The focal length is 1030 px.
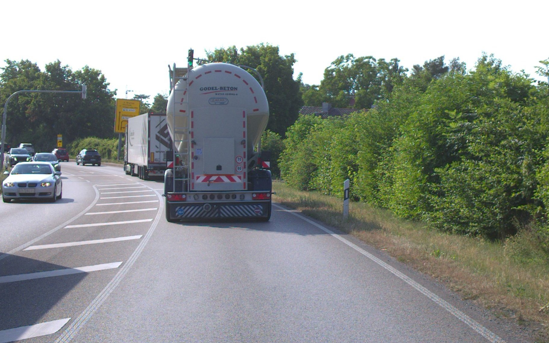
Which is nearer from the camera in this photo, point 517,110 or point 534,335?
point 534,335

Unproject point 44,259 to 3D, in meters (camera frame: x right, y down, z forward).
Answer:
(-3.47, 1.32, 15.63)

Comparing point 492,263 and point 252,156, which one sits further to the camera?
point 252,156

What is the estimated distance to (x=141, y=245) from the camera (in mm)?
18037

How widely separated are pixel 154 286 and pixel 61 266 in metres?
2.83

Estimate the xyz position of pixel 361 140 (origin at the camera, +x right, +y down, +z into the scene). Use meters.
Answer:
(3.05, -1.07, 36.26)

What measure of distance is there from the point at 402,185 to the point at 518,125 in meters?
9.72

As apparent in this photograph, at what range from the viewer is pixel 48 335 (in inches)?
351

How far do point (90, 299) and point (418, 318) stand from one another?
3.61m

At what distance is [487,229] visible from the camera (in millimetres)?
19862

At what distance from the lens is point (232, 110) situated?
78.9ft

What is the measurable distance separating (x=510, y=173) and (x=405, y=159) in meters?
8.75

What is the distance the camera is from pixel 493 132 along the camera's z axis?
2063cm

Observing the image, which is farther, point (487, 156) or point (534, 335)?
point (487, 156)

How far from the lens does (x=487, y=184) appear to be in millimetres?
19963

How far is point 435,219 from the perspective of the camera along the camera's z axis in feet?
78.9

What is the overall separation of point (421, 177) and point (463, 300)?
39.4ft

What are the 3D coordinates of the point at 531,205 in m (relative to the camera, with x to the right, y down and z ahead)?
(4.69, 0.62, 18.84)

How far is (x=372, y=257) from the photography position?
15892mm

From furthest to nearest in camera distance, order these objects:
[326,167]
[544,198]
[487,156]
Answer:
[326,167]
[487,156]
[544,198]

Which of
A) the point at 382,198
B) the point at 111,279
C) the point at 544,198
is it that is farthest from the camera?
the point at 382,198

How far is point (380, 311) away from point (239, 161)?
536 inches

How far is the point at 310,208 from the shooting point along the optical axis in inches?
1185
